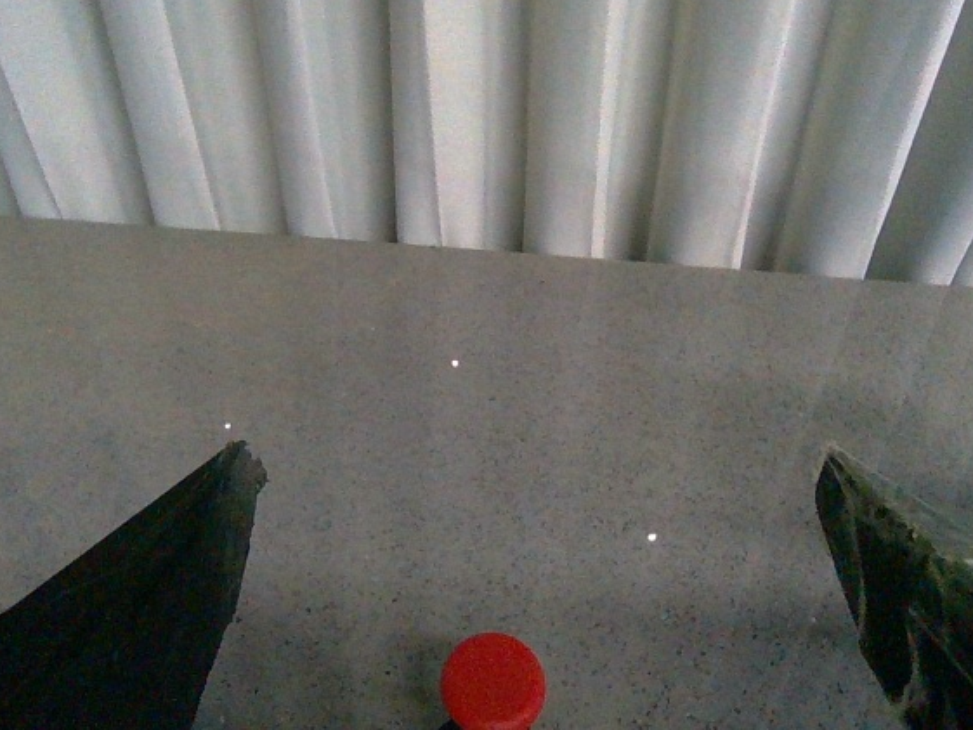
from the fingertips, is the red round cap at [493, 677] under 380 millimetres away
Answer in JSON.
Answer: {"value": true}
